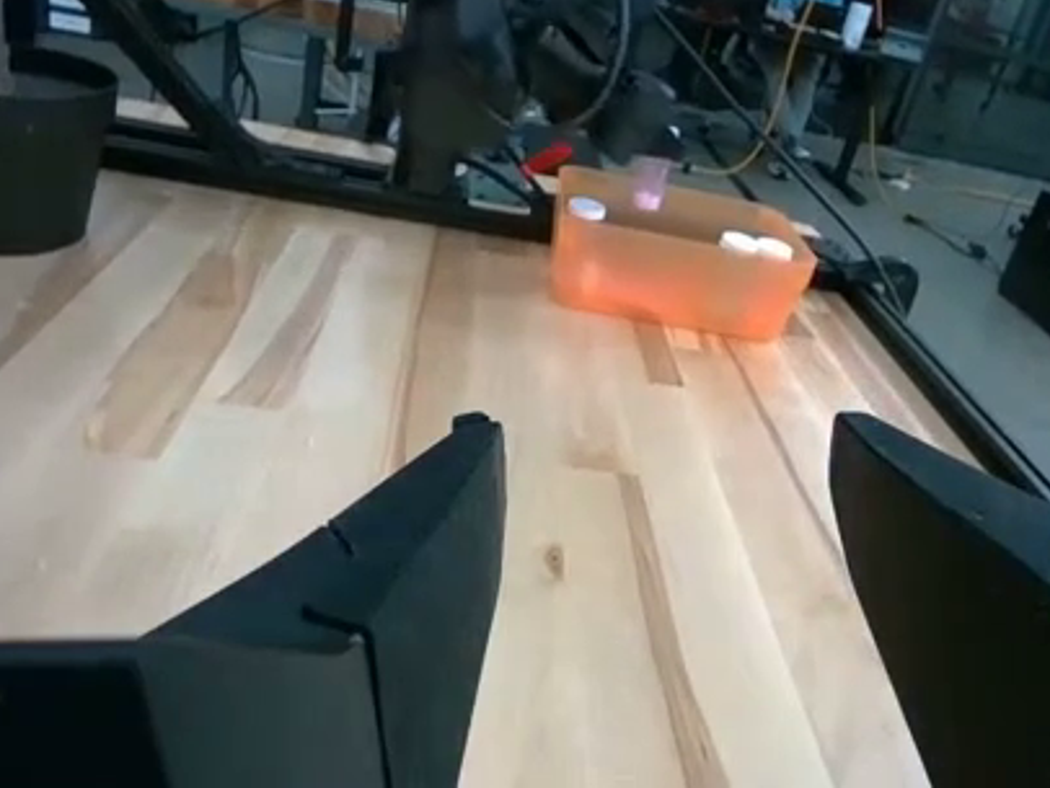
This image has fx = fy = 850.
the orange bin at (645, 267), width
I'd say 17.7 cm.
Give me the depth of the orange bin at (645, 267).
It's about 56.8 cm away.
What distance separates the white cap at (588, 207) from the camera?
57.5 cm.
